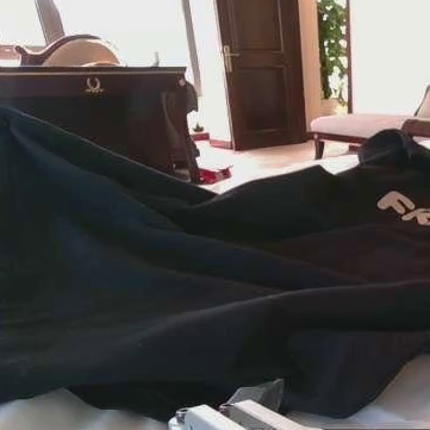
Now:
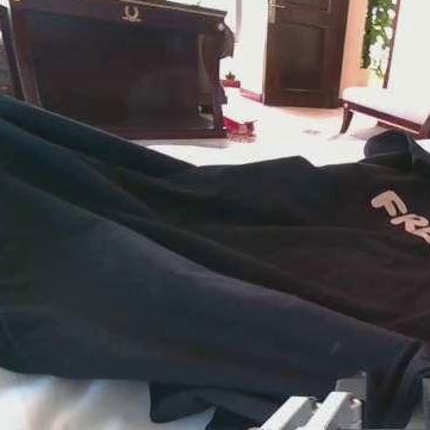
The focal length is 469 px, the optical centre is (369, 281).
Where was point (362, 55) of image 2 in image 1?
[322, 87]
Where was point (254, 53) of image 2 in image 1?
[217, 103]
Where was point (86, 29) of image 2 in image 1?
[52, 107]
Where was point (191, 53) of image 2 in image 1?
[157, 112]
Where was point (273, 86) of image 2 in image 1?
[241, 131]
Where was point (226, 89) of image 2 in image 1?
[197, 143]
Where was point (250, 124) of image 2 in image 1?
[226, 171]
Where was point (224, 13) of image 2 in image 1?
[183, 69]
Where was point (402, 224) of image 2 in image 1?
[413, 219]
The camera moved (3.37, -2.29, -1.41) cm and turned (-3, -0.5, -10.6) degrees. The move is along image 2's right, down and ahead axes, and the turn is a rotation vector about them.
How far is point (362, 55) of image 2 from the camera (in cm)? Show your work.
Match in image 1: (322, 87)
Lens distortion: small
Without the rotation = (322, 87) rotated by (3, 0.5, 10.6) degrees = (365, 53)
Parallax in x = 365 - 362 = 3 px, too small to triangulate
Depth by eye ≈ 529.3 cm
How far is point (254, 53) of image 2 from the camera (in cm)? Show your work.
Match in image 1: (217, 103)
Lens distortion: small
Without the rotation = (217, 103) rotated by (3, 0.5, 10.6) degrees = (256, 50)
Parallax in y = 50 - 53 = -3 px, too small to triangulate
Depth by eye ≈ 460.1 cm
